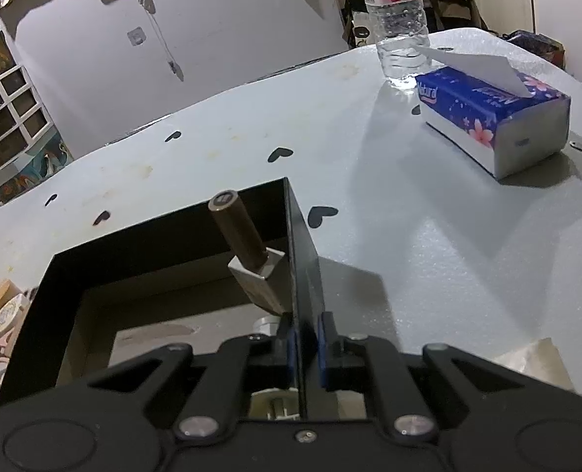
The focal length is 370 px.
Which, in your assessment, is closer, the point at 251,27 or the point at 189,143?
the point at 189,143

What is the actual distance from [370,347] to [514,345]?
125mm

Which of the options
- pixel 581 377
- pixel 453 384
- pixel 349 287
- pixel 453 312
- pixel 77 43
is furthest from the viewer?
pixel 77 43

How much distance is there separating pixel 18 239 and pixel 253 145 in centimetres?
42.4

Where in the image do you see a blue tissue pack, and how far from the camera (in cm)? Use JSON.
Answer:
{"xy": [494, 115], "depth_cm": 21.6}

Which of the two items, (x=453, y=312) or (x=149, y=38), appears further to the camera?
(x=149, y=38)

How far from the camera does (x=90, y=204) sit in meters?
0.45

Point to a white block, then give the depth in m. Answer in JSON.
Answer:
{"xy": [259, 282], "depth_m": 0.203}

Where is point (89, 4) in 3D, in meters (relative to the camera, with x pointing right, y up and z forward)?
(-0.685, 0.767, 0.909)

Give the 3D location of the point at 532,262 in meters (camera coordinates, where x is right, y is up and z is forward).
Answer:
(0.148, -0.017, 0.190)

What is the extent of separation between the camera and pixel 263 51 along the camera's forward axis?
110.7cm

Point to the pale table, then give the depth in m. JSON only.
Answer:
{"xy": [400, 233], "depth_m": 0.245}

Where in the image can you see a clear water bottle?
(393, 2)

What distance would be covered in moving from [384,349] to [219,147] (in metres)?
0.39

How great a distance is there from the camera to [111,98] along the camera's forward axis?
115.3cm

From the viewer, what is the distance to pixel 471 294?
0.19m

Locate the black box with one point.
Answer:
[301,243]

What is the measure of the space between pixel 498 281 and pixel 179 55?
1.21 m

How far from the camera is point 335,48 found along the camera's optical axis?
111.7 cm

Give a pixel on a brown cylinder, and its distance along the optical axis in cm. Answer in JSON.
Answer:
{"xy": [237, 233], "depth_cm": 18.9}

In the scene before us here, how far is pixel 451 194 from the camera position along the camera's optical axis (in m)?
0.25

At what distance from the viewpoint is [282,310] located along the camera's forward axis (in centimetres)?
21.5

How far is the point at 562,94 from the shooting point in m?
0.21
